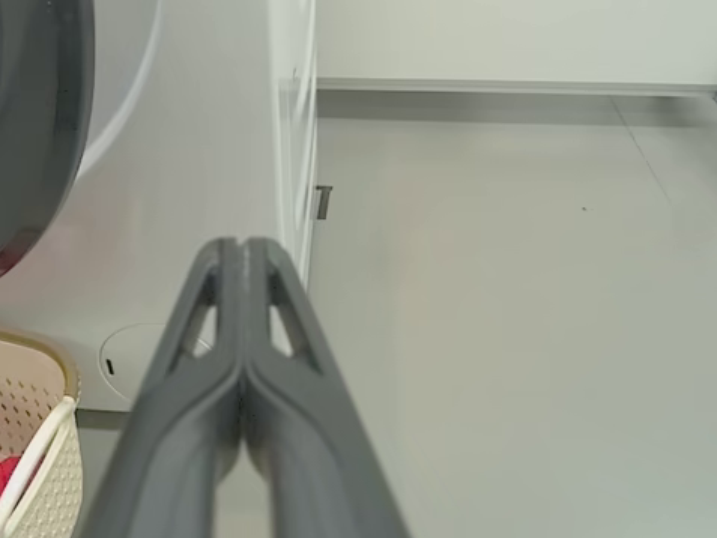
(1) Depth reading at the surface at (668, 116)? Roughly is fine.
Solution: 117 centimetres
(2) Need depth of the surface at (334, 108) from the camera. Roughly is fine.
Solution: 116 centimetres
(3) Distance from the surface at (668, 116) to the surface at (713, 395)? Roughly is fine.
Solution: 56 centimetres
